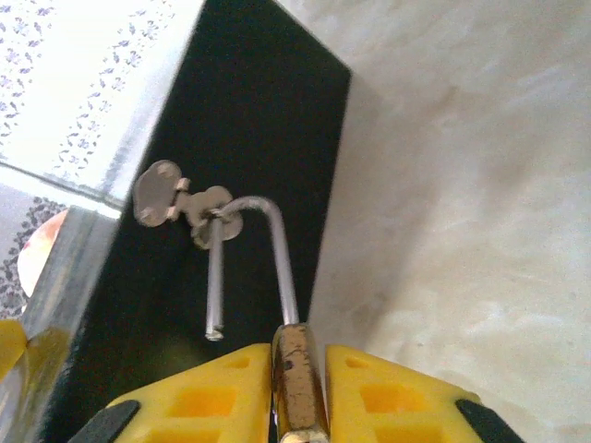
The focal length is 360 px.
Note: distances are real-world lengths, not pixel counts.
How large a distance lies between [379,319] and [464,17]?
131 millimetres

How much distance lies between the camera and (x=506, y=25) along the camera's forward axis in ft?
0.444

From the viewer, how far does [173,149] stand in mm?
122

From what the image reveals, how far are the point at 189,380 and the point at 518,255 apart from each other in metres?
0.093

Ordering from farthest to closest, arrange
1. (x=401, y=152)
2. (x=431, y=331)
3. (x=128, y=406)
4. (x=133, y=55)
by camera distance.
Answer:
(x=133, y=55)
(x=401, y=152)
(x=431, y=331)
(x=128, y=406)

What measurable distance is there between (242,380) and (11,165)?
86.6cm

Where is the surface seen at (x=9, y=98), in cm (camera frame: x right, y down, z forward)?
(-47.5, -21.1, 59.7)

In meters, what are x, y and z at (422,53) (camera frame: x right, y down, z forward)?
(0.058, -0.079, 0.165)

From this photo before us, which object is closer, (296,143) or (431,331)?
(431,331)

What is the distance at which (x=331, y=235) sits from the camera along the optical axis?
0.546 ft

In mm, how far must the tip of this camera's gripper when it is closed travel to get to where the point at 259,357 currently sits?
16

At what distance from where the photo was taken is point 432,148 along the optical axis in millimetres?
141

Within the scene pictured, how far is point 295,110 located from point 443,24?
7.6 cm

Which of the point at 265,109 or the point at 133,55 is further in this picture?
the point at 133,55

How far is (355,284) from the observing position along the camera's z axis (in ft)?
0.476

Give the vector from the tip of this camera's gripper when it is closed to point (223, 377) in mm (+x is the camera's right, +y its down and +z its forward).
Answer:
(-15, -5, -21)

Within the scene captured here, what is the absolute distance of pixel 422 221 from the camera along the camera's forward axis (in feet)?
0.433

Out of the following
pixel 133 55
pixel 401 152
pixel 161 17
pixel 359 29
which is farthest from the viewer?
pixel 133 55

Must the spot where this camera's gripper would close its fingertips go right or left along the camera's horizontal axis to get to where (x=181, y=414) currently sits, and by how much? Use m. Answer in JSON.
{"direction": "left", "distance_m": 0.021}

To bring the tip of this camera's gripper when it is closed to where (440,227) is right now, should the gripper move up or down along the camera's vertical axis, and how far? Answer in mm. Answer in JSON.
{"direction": "up", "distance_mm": 35}

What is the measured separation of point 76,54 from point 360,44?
505 mm

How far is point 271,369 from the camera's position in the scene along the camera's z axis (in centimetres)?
8.4

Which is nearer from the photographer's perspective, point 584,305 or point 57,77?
point 584,305

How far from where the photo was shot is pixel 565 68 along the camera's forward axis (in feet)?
0.369

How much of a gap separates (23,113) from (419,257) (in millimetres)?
745

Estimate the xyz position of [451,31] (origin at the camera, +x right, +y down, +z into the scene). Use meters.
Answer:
(0.067, -0.084, 0.156)

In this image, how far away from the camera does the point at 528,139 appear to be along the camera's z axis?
0.113m
